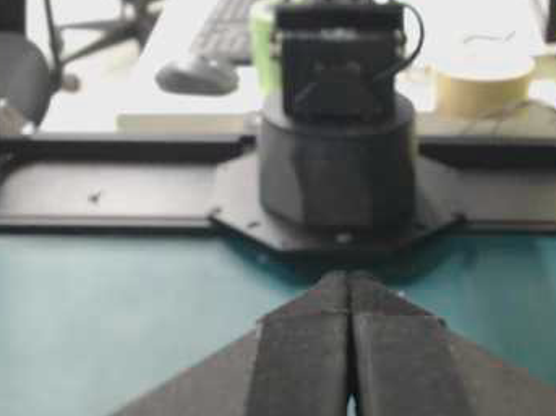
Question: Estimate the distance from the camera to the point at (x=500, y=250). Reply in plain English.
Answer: The camera sees the point at (x=500, y=250) at a depth of 70.4 centimeters.

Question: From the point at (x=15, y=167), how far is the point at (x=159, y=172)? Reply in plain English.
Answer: The real-world distance between the point at (x=15, y=167) and the point at (x=159, y=172) is approximately 11.6 centimeters.

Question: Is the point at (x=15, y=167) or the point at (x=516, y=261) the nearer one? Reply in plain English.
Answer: Between the point at (x=15, y=167) and the point at (x=516, y=261), the one more in the foreground is the point at (x=516, y=261).

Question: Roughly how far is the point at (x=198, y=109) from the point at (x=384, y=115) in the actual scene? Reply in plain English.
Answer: The 3D distance between the point at (x=198, y=109) and the point at (x=384, y=115) comes to 36.3 centimeters.

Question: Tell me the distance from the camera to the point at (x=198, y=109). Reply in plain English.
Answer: Seen from the camera, the point at (x=198, y=109) lies at a depth of 99.8 centimeters.

